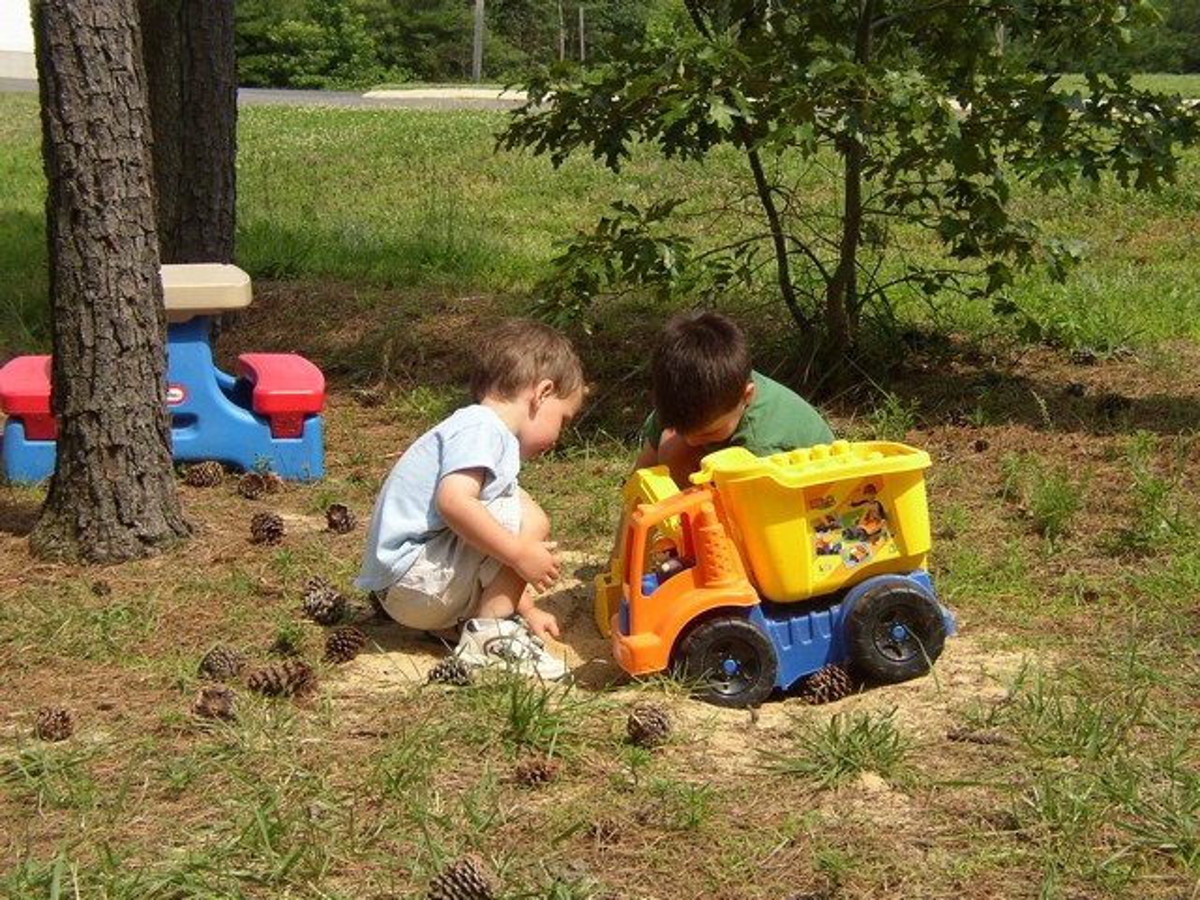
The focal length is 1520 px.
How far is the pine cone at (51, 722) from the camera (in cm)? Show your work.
Edge pixels: (33, 724), (73, 724)
True span ~ 8.4 cm
Apparent span = 73 - 33 = 40 px
Depth = focal length * true span / apparent span = 1520 * 8.4 / 40 = 319.2 cm
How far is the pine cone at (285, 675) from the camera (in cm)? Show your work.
Edge pixels: (247, 687), (314, 668)
True span ~ 15.5 cm
Apparent span = sqrt((314 - 247)**2 + (687 - 668)**2) = 70 px
Depth = focal length * true span / apparent span = 1520 * 15.5 / 70 = 336.6 cm
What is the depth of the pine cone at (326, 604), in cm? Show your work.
Edge pixels: (320, 578), (320, 625)
True span ~ 12.4 cm
Apparent span = 625 - 578 = 47 px
Depth = focal length * true span / apparent span = 1520 * 12.4 / 47 = 401.0 cm
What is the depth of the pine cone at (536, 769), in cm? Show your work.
Edge pixels: (513, 774), (558, 769)
True span ~ 8.8 cm
Apparent span = sqrt((558 - 513)**2 + (774 - 769)**2) = 45 px
Depth = focal length * true span / apparent span = 1520 * 8.8 / 45 = 297.2 cm
